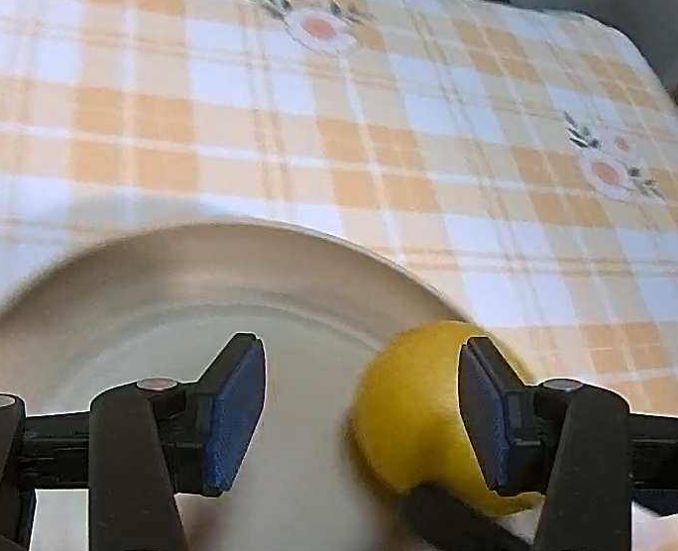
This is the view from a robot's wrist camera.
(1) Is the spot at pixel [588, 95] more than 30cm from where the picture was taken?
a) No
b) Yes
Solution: b) Yes
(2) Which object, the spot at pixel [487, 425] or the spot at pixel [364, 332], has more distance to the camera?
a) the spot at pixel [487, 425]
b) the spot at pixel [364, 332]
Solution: b) the spot at pixel [364, 332]
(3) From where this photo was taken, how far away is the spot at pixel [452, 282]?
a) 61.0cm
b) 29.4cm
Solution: b) 29.4cm
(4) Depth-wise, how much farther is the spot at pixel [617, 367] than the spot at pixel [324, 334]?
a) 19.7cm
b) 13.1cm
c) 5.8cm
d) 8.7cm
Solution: c) 5.8cm
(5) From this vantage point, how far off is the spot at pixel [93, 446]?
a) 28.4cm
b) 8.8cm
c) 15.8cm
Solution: b) 8.8cm
